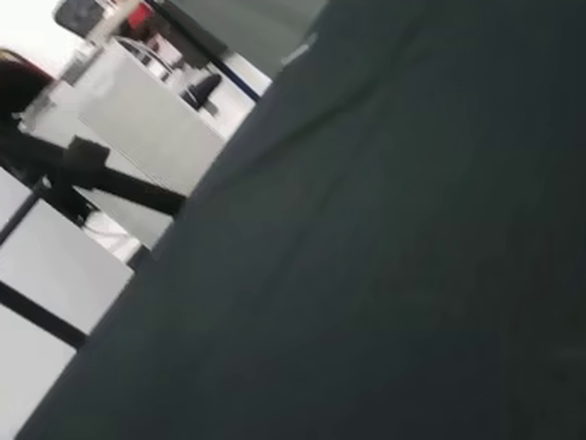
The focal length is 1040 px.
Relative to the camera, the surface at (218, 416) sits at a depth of 0.42 m.
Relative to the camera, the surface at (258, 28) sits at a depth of 2.61 m.
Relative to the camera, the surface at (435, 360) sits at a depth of 0.32 m.
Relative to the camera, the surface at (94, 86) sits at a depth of 2.74 m.
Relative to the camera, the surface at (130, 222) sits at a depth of 3.24 m.
